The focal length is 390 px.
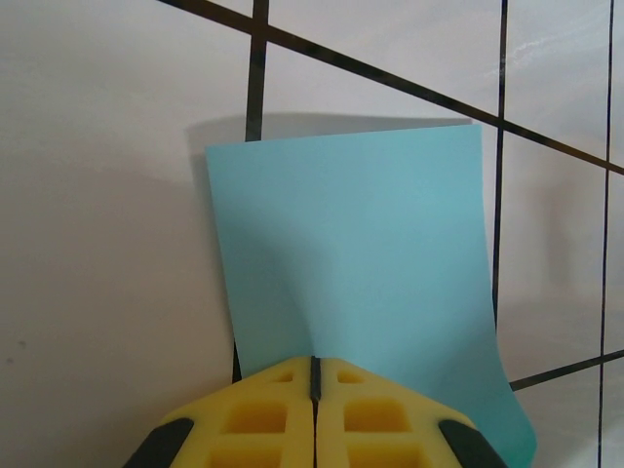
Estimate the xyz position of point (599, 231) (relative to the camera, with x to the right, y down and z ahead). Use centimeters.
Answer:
(14.7, -0.2, 19.4)

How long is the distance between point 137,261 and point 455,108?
0.109 m

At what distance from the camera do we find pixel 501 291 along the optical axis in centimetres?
14.4

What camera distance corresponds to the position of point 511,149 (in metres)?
0.148

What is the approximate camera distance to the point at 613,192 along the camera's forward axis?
204 millimetres

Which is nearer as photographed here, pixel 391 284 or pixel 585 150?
pixel 391 284

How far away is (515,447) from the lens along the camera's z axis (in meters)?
0.148

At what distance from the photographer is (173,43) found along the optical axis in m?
0.078

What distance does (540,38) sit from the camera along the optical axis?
6.28 inches

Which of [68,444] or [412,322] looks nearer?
[68,444]

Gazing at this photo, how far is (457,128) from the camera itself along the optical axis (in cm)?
12.9

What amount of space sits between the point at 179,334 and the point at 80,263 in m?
0.023

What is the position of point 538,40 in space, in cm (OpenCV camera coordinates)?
(9.5, -8.2, 15.9)

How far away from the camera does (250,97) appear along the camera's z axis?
0.286ft

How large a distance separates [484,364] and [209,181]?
113mm

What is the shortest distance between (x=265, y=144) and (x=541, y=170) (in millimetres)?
129

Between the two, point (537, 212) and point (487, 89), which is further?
point (537, 212)

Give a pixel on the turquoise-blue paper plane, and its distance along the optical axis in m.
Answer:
(351, 244), 0.104 m
